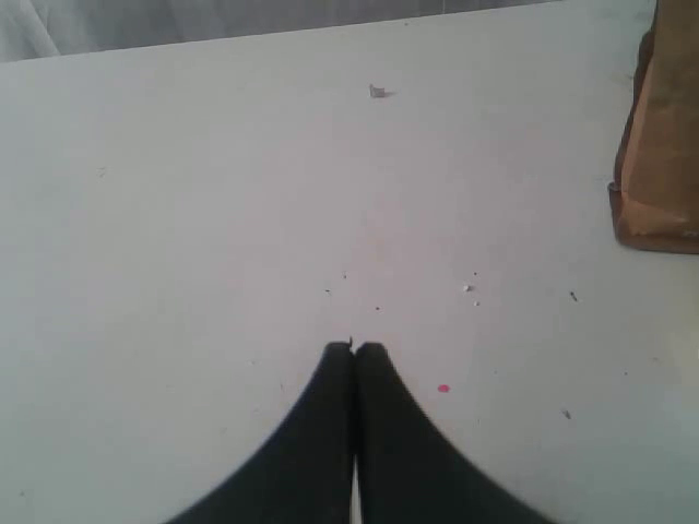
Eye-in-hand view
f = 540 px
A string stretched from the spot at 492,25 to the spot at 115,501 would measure 629 millimetres.
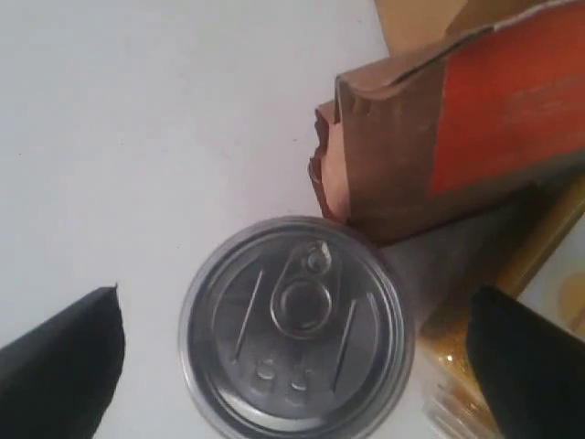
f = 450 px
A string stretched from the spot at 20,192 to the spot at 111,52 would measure 112 millimetres.
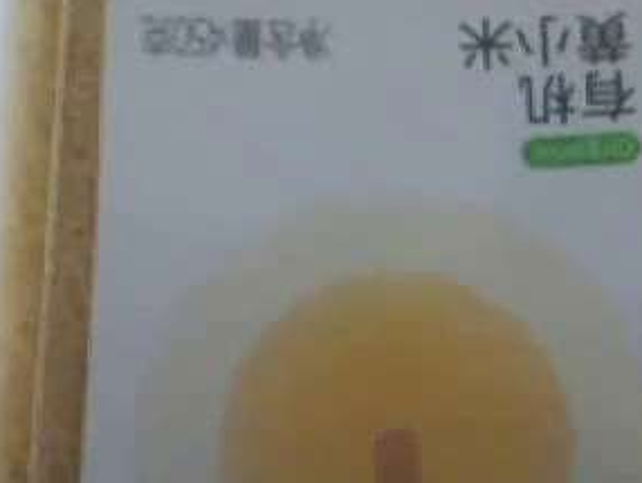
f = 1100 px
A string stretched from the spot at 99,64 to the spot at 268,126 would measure 15 millimetres.
